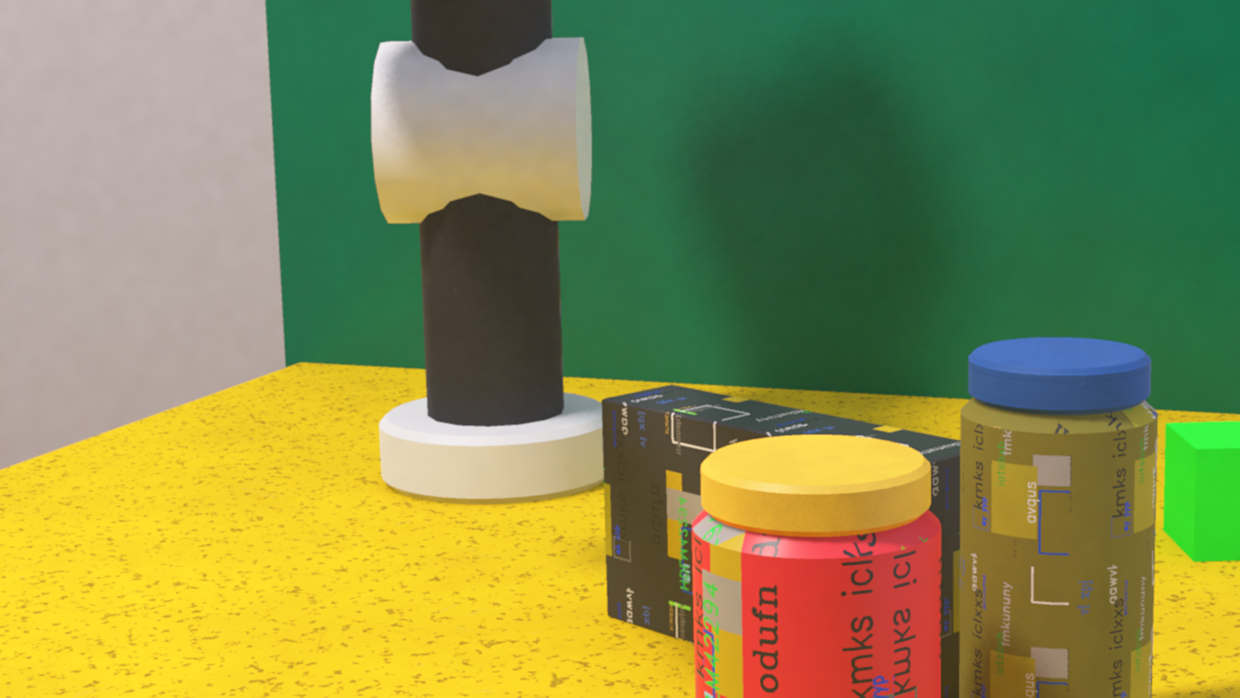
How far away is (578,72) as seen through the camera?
1.046 m

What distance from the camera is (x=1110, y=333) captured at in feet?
4.034

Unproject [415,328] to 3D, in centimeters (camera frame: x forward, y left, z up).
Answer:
(140.4, 13.6, 1.4)

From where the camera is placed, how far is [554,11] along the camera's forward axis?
1326mm

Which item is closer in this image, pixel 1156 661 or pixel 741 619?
pixel 741 619

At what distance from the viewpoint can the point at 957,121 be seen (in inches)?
48.88

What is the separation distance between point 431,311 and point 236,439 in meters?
0.200

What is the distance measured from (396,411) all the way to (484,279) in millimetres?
101

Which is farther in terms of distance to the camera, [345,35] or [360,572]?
[345,35]

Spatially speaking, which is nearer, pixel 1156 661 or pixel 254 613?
pixel 1156 661

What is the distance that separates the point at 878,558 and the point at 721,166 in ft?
2.382

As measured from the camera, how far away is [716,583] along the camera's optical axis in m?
0.613

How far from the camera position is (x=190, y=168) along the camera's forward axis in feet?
9.770

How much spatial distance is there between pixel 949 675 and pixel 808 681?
0.167m

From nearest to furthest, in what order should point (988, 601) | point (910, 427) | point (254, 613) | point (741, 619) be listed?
point (741, 619), point (988, 601), point (254, 613), point (910, 427)

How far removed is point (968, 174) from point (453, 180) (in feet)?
1.163

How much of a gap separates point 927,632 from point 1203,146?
2.147 feet

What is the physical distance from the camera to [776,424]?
79.5cm

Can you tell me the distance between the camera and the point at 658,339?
133.9cm

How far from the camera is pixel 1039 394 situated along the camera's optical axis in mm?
659

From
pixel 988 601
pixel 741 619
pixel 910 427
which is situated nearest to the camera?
pixel 741 619

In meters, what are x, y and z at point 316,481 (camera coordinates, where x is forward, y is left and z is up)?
(1.109, 0.160, -0.070)

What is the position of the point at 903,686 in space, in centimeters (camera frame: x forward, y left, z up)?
(60.9, -8.2, -9.8)
